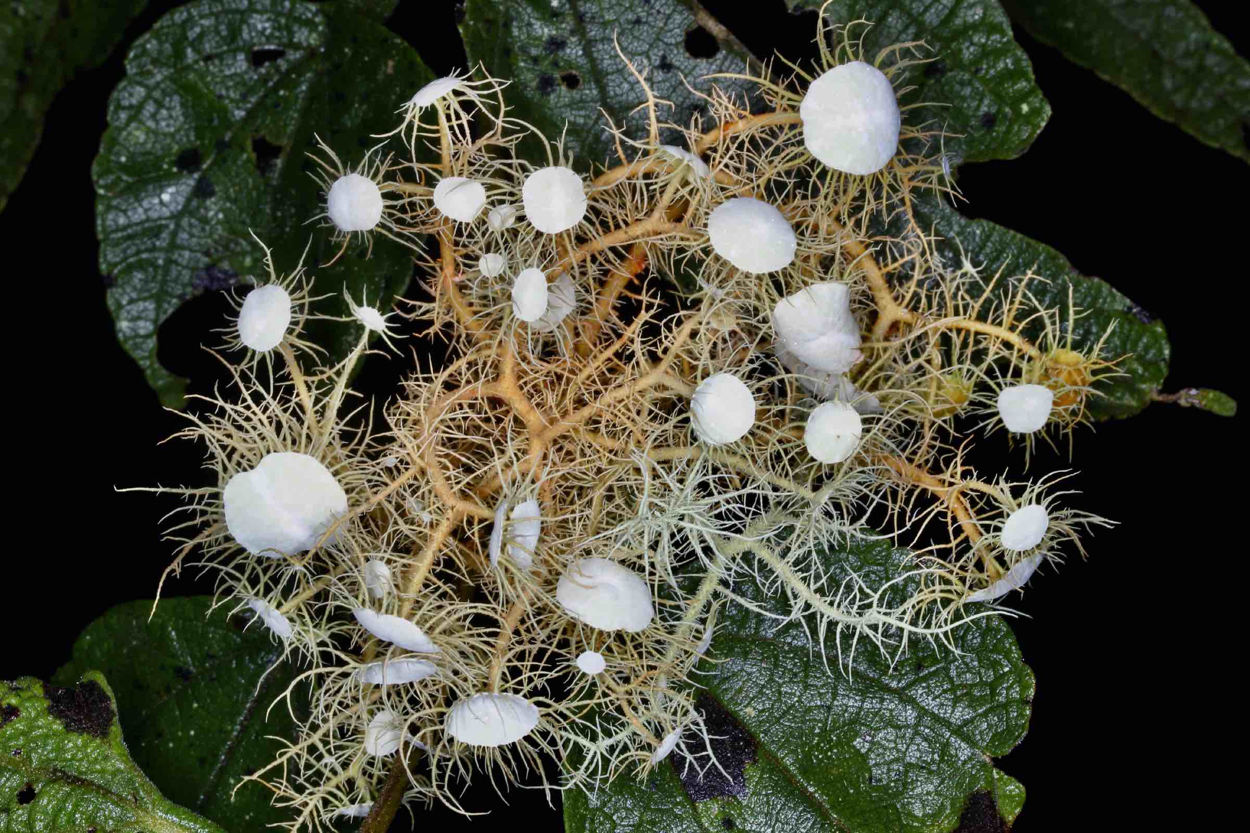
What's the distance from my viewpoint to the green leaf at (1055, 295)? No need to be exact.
approximately 0.13 meters
